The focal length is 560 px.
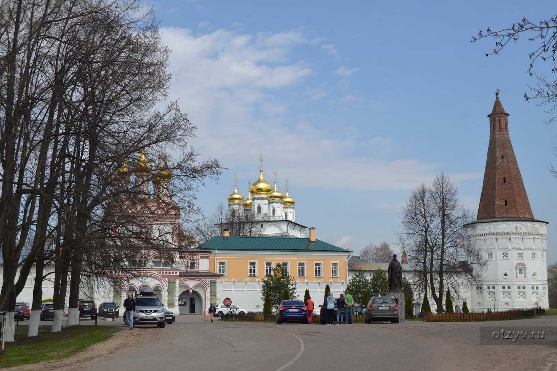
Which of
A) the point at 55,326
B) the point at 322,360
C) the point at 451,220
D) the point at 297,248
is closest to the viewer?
the point at 322,360

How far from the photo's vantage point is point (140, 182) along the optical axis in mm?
19641

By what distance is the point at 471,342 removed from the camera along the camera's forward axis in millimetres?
14258

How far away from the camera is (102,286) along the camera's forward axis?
21891mm

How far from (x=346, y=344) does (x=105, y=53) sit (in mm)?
12547

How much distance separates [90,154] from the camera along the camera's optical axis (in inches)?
754

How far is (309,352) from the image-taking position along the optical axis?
42.8ft

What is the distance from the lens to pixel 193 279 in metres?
54.8

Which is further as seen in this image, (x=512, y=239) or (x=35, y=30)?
(x=512, y=239)

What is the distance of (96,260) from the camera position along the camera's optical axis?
61.8 feet

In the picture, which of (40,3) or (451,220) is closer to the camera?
(40,3)

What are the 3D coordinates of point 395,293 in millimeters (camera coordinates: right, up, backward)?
(5862, -5434, -28016)

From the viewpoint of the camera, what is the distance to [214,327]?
2534cm

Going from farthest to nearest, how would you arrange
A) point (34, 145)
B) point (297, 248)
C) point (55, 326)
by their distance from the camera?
point (297, 248), point (55, 326), point (34, 145)

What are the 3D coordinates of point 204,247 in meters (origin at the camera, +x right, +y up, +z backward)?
(-7.61, -6.45, -57.56)

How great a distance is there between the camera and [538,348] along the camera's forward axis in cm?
1312

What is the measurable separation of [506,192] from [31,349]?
64204 mm

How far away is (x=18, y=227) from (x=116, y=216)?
11.0ft

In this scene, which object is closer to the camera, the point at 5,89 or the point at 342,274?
the point at 5,89

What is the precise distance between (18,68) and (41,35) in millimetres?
1351

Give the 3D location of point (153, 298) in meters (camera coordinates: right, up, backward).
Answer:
(-5.73, -5.18, -25.50)

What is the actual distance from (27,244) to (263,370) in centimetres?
1445

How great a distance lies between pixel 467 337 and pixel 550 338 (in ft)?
7.22
